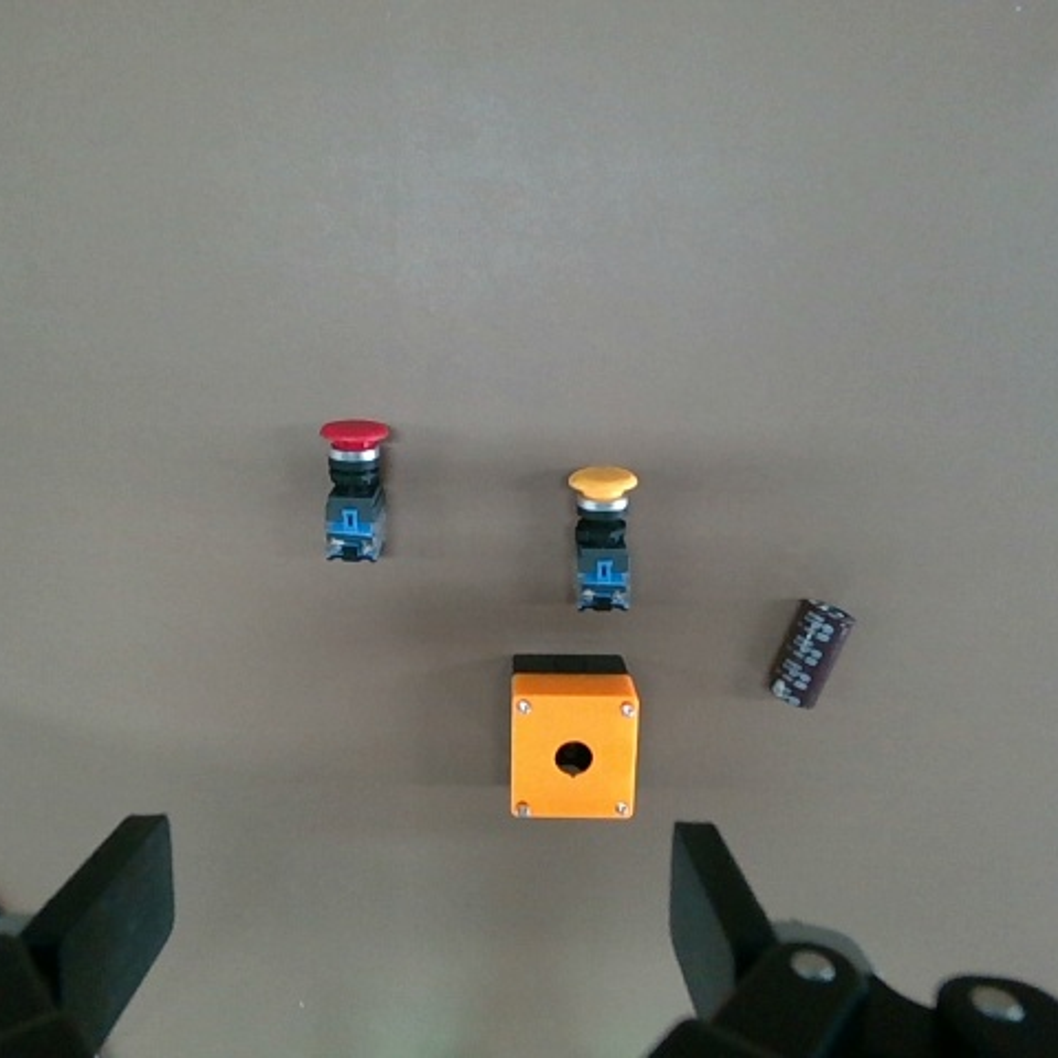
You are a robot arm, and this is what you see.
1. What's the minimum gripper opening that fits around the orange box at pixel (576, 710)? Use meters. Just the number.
0.071
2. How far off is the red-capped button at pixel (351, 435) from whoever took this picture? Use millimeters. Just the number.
474
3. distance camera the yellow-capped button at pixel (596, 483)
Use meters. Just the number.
0.481
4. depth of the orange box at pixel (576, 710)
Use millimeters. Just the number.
483
